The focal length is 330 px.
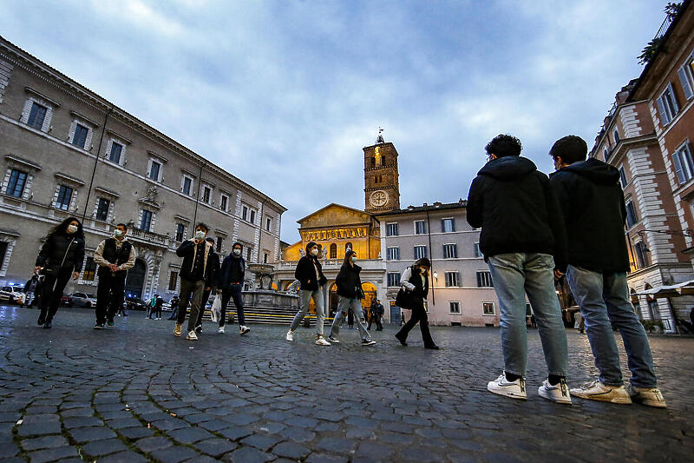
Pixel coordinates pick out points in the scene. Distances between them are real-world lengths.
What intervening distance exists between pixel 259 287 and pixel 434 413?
25.8 meters

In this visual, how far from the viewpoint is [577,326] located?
19984mm

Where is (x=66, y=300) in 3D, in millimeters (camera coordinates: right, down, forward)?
(-18254, 4514, 21578)

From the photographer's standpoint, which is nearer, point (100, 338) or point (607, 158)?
point (100, 338)

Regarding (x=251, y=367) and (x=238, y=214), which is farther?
(x=238, y=214)

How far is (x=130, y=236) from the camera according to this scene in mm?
27547

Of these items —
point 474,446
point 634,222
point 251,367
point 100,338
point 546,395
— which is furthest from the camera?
point 634,222

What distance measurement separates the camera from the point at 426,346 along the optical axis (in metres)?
6.85

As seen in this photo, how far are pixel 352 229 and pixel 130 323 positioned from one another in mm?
37567

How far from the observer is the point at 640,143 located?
21.0 meters

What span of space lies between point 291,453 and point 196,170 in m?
38.2

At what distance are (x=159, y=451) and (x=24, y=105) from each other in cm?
3204

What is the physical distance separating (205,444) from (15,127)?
31357mm

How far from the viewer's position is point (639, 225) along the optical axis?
2088cm

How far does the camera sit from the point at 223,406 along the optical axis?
2.20 m

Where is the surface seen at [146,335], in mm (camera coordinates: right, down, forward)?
(-3855, 1998, 6367)

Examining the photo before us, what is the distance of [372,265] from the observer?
3562 cm

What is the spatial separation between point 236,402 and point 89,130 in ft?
108

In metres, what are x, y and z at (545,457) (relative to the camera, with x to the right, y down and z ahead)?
(0.90, 1.03, 1.51)

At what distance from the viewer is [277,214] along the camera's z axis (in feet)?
155

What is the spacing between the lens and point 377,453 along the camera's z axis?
1.54m

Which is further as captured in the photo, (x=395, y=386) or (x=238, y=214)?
(x=238, y=214)

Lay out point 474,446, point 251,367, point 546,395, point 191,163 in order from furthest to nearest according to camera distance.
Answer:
point 191,163 → point 251,367 → point 546,395 → point 474,446
